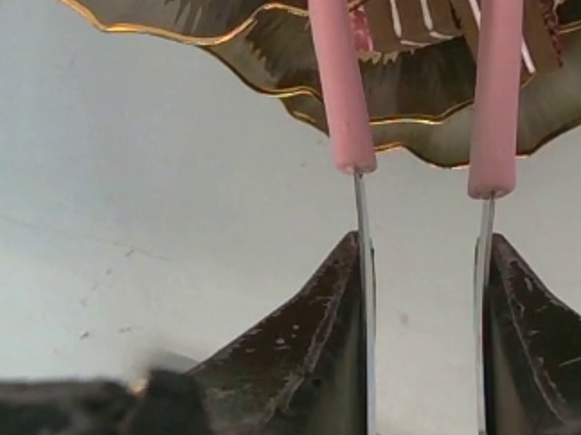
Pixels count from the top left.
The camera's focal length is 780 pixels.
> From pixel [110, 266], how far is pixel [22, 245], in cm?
Around 6.8 centimeters, point to point.
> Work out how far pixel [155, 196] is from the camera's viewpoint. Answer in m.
Close to 0.496 meters.
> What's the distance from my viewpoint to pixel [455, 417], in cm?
It's 42.5 centimeters away.
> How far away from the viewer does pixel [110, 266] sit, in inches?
Roughly 20.2 inches.
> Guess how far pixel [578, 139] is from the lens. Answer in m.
Somewhere near 0.385 meters.
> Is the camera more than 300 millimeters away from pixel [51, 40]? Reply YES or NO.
YES.
